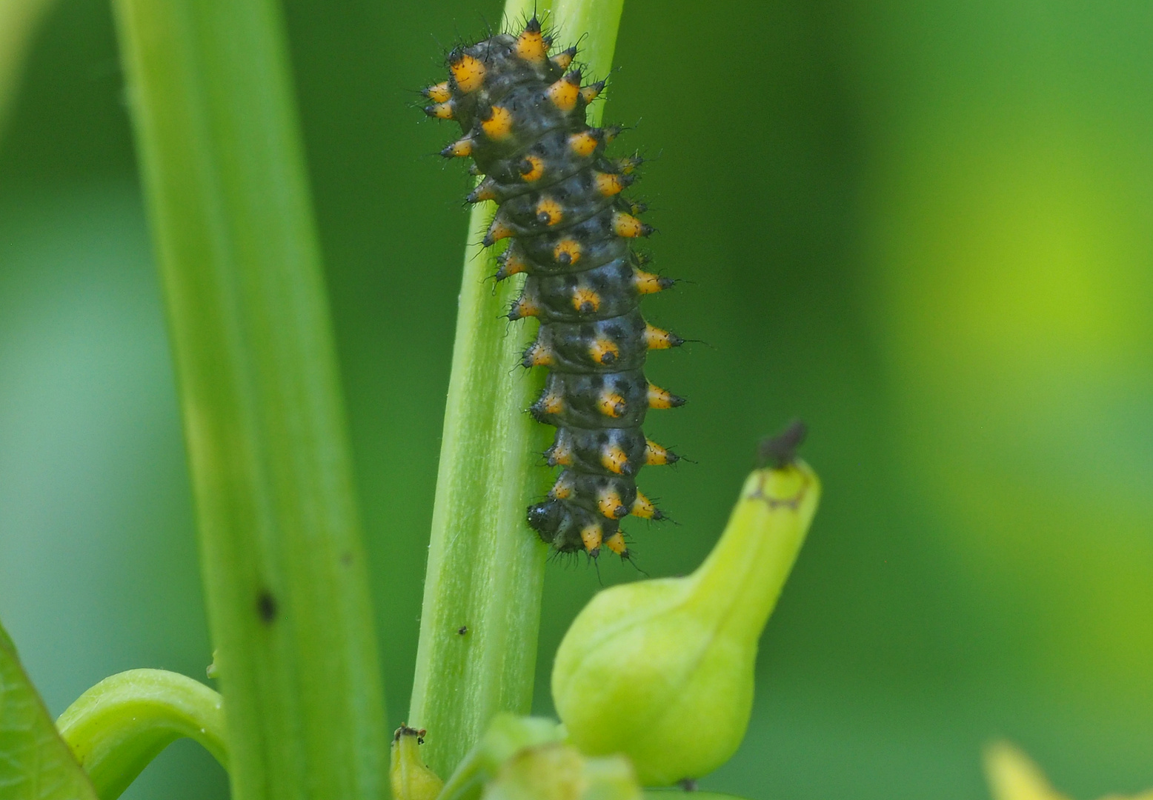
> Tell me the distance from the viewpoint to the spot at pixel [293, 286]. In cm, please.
About 5.0 centimeters
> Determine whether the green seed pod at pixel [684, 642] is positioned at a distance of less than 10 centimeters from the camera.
Yes
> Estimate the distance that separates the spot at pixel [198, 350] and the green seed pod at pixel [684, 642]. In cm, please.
About 2.0 centimeters
